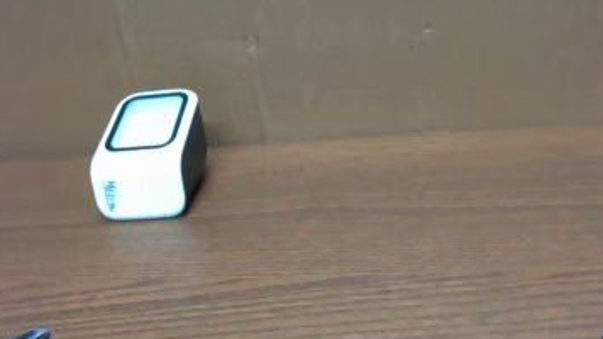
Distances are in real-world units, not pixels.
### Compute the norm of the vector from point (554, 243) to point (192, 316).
About 270 mm.

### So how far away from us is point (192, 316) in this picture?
I'd estimate 391 mm.

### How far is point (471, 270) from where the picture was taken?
Somewhere near 390 mm.

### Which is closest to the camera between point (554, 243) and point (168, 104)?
Point (554, 243), I think.

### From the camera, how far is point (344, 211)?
Its depth is about 489 mm.

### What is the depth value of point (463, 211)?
About 461 mm.

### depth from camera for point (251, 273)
It's 426 mm away.

